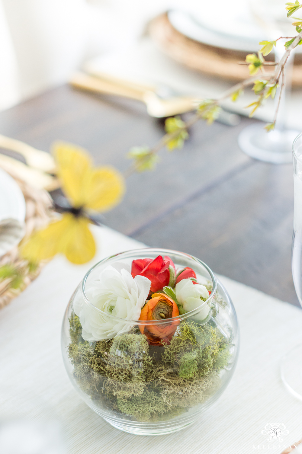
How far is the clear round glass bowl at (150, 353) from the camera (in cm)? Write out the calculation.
Endpoints: (150, 248), (150, 434)
Physical size ≈ 14.0 cm
Size in pixels = 434 − 248 = 186 px
Focal length ≈ 980 px
Depth = focal length × physical size ÷ size in pixels = 980 × 14.0 ÷ 186 = 73.8 cm
